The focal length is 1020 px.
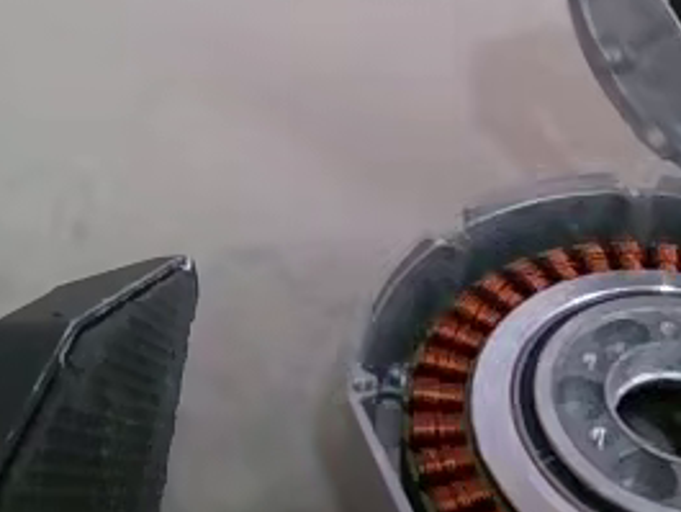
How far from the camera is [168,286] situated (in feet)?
0.32

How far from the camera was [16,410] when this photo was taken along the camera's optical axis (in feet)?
0.23

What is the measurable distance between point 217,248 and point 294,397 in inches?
1.61

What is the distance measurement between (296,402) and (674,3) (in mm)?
93

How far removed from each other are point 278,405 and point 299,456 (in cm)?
1.1

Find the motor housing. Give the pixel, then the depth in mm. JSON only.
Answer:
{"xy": [677, 469], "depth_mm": 130}

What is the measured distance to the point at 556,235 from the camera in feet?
0.58

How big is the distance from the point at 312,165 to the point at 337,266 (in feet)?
0.11

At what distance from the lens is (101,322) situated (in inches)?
3.19

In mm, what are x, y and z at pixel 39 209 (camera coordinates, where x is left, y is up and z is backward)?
(58, 9, -203)

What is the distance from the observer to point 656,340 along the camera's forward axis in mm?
148

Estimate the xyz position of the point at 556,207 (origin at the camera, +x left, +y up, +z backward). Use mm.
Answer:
(-38, 8, -173)

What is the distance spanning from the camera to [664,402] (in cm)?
14.9

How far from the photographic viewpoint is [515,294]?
157mm

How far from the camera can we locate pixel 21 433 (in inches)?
2.71
